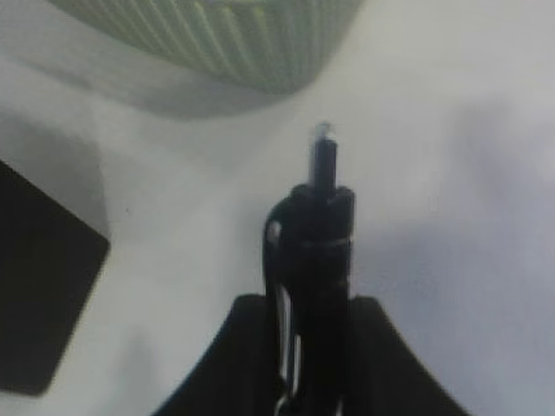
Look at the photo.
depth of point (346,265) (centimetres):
11.1
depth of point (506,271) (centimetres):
27.0
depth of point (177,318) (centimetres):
28.2
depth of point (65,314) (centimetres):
27.7
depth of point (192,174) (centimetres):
30.5
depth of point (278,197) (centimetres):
29.5
